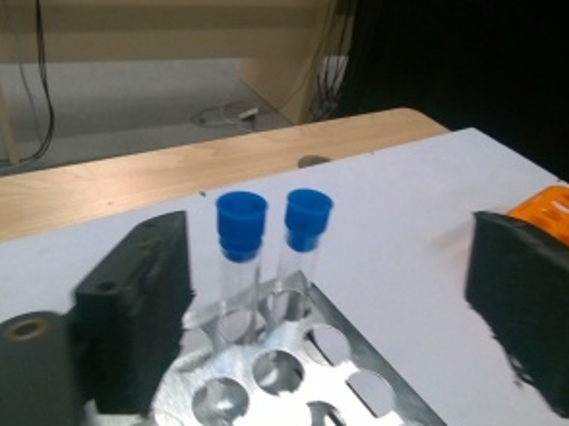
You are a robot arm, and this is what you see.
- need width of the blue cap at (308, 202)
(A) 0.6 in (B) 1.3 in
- A
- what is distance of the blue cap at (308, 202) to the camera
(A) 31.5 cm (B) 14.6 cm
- B
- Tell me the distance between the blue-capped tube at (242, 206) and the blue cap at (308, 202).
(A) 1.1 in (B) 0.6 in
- A
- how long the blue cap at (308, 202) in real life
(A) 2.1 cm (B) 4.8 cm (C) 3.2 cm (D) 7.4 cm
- A
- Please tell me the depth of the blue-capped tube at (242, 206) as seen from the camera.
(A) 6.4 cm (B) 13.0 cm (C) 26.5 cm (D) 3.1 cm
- B
